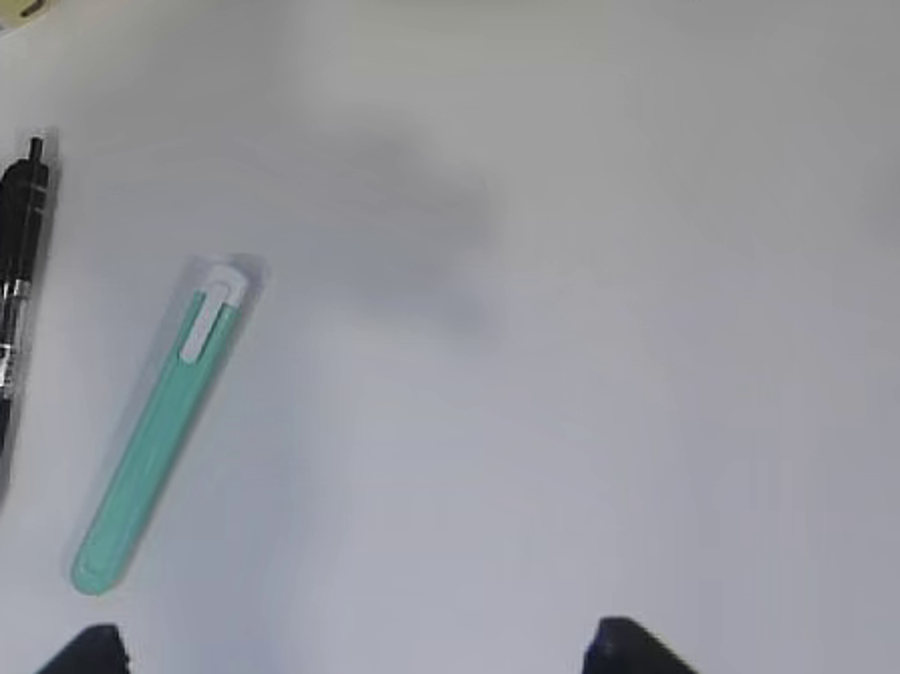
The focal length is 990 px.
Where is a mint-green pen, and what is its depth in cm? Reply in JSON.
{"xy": [123, 514], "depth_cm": 35.2}
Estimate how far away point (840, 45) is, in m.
0.347
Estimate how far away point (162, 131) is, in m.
0.359
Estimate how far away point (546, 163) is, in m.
0.353
